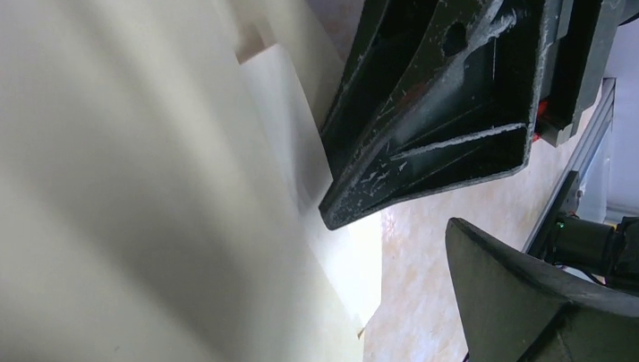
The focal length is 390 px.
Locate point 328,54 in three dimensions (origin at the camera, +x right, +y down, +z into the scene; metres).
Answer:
(0.004, -0.057, 0.173)

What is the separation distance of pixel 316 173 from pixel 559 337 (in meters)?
0.122

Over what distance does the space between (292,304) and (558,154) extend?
16.67 inches

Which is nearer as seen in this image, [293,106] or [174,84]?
[174,84]

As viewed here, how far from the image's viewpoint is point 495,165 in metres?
0.144

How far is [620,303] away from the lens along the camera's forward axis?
67 millimetres

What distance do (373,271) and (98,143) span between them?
162 mm

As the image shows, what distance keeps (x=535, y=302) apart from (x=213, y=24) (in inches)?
4.99

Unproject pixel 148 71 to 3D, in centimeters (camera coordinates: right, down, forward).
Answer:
(-5.4, -3.4, 12.3)

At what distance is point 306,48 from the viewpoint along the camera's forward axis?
163 millimetres

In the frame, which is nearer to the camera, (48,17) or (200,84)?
(48,17)

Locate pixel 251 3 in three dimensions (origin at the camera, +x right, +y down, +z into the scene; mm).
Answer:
(-25, -65, 143)

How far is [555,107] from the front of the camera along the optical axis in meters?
0.132

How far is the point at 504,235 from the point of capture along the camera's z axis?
38.0 centimetres

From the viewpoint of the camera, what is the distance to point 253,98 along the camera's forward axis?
0.150 meters

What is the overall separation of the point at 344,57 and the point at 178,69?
0.262 ft

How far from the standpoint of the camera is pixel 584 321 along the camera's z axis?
62mm

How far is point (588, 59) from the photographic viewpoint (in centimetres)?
11.3

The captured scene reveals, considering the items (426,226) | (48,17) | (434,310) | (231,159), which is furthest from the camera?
(434,310)

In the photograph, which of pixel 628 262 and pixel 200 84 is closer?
pixel 200 84

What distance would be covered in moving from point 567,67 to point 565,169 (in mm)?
444

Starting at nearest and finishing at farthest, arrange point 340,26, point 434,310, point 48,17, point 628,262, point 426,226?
point 48,17 < point 340,26 < point 426,226 < point 434,310 < point 628,262

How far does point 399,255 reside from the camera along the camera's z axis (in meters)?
0.248
